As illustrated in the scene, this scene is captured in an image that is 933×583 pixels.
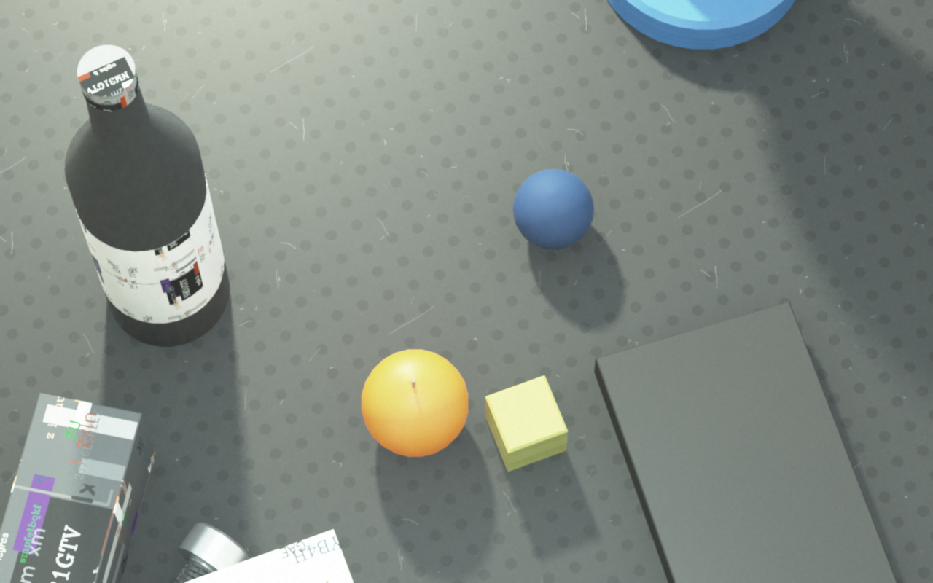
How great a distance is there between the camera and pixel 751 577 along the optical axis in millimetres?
1601

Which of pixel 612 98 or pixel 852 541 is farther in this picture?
pixel 612 98

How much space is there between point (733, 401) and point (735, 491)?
5.6 centimetres

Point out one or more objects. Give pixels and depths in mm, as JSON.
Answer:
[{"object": "bottle", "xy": [145, 208], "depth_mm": 1505}]

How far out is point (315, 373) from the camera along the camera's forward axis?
5.505ft

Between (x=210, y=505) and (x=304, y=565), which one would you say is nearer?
(x=304, y=565)

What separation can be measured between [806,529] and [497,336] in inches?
8.89

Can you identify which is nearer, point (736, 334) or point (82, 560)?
point (82, 560)

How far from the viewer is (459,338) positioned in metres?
1.686

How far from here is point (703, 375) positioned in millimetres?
1649

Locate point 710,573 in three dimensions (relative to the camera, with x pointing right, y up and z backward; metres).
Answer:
(0.143, -0.165, -1.602)

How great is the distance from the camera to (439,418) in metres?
1.612

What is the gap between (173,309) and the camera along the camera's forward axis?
1631 millimetres

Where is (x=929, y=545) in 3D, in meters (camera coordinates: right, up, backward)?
(0.276, -0.152, -1.634)

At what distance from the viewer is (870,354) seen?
1680 millimetres

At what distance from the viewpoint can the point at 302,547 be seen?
147.2 centimetres

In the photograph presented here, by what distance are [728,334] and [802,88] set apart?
188mm

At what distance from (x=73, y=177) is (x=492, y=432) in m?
0.312
